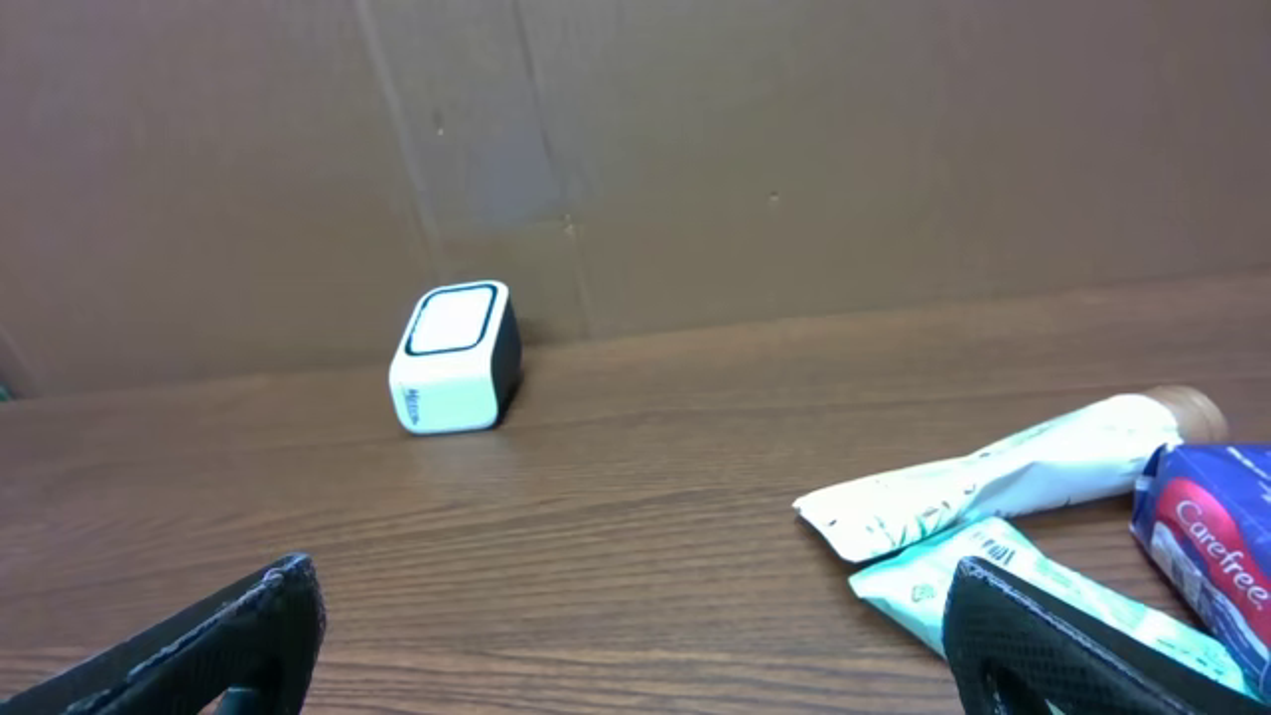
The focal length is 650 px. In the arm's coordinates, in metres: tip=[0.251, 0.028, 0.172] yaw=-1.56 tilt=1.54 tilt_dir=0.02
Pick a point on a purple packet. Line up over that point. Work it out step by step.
Purple packet: pixel (1202, 489)
Where the gripper would land: below the picture
Gap right in the picture: about 0.211 m
Gap up in the picture: about 0.140 m
Picture right, in the arm's axes = (cos(yaw), sin(yaw)) = (cos(-1.56), sin(-1.56)) = (0.011, -1.000)
Picture up, in the arm's axes = (-sin(yaw), cos(yaw)) = (1.000, 0.011)
Move = gap right * picture right + gap up * picture up = 0.211 * (0.011, -1.000) + 0.140 * (1.000, 0.011) = (0.142, -0.209) m
Target = tip + move = (0.251, 0.028) + (0.142, -0.209) = (0.393, -0.181) m
Distance to move = sqrt(0.142^2 + (-0.209)^2) = 0.253 m
Already lined up (within 0.02 m)? 0.253 >= 0.02, so no
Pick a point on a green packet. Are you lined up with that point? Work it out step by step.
Green packet: pixel (902, 584)
Where the gripper would land: below the picture
Gap right in the picture: about 0.093 m
Gap up in the picture: about 0.143 m
Picture right, in the arm's axes = (cos(yaw), sin(yaw)) = (cos(-1.56), sin(-1.56)) = (0.011, -1.000)
Picture up, in the arm's axes = (-sin(yaw), cos(yaw)) = (1.000, 0.011)
Move = gap right * picture right + gap up * picture up = 0.093 * (0.011, -1.000) + 0.143 * (1.000, 0.011) = (0.144, -0.091) m
Target = tip + move = (0.251, 0.028) + (0.144, -0.091) = (0.395, -0.063) m
Distance to move = sqrt(0.144^2 + (-0.091)^2) = 0.170 m
Lined up (within 0.02 m)? 0.170 >= 0.02, so no
